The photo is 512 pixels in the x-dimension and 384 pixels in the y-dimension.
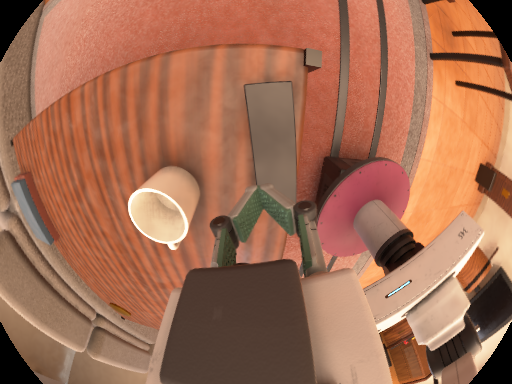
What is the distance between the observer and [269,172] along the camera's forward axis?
238mm

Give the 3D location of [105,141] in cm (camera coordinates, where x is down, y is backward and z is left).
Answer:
(-8.8, -21.2, 26.3)

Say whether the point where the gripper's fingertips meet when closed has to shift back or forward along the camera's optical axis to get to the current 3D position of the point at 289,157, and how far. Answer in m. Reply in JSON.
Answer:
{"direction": "forward", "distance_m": 0.070}

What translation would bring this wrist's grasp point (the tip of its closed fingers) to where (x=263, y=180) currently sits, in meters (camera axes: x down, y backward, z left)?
(-0.023, -0.086, -0.005)

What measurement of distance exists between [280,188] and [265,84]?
0.477 ft

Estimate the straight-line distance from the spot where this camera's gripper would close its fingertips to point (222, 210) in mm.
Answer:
147

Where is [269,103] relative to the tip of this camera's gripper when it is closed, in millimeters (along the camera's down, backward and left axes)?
(-115, -34, -11)

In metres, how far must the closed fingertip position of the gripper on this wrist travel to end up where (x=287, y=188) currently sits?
0.103

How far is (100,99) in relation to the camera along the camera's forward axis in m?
0.175

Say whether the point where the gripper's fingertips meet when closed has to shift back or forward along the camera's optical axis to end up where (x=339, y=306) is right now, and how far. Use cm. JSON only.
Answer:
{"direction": "back", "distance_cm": 11.7}

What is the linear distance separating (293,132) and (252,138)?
5.4 cm

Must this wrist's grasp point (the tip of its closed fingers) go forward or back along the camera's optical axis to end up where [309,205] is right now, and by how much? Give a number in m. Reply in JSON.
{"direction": "back", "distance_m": 0.046}

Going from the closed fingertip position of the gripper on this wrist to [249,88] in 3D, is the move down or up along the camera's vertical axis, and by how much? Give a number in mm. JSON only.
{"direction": "up", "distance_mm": 132}

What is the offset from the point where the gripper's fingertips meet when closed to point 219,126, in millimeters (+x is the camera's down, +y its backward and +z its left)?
(-96, -63, 56)

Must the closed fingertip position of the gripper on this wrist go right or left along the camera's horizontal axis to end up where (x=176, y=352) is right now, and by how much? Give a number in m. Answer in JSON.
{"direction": "left", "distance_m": 0.022}

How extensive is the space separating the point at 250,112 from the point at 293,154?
0.080m

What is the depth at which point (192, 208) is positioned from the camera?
22.2 cm

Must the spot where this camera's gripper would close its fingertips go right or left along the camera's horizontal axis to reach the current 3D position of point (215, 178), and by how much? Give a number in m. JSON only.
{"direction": "left", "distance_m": 0.068}

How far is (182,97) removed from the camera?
19.7 cm

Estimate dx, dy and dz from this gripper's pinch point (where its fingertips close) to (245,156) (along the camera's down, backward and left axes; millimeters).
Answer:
(-58, -86, 21)
